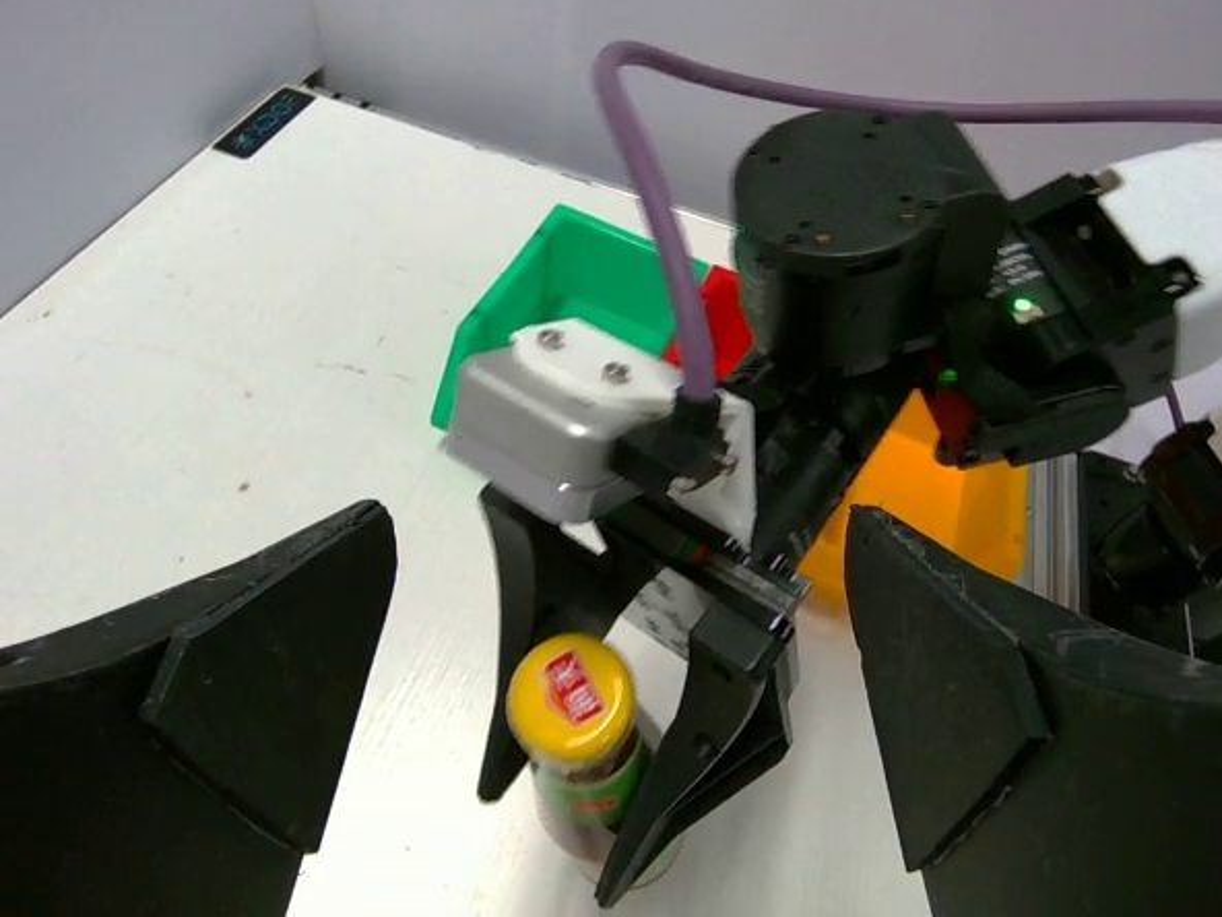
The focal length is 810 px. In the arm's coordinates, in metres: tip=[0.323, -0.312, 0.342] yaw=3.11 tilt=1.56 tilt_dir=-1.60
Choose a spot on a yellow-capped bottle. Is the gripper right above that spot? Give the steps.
Yellow-capped bottle: at (581, 721)
Where the gripper would land: (573, 701)
Error right in the picture: about 0.002 m
Error up in the picture: about -0.006 m
Picture right, in the arm's axes = (cos(yaw), sin(yaw)) = (cos(3.11), sin(3.11)) = (-1.000, 0.032)
Picture up, in the arm's axes = (-sin(yaw), cos(yaw)) = (-0.032, -1.000)
Move = error right * picture right + error up * picture up = 0.002 * (-1.000, 0.032) + (-0.006) * (-0.032, -1.000) = (-0.002, 0.006) m
Target = tip + move = (0.323, -0.312) + (-0.002, 0.006) = (0.321, -0.306) m
Distance to move = sqrt((-0.002)^2 + 0.006^2) = 0.006 m
Lined up (within 0.02 m)? 0.006 < 0.02, so yes
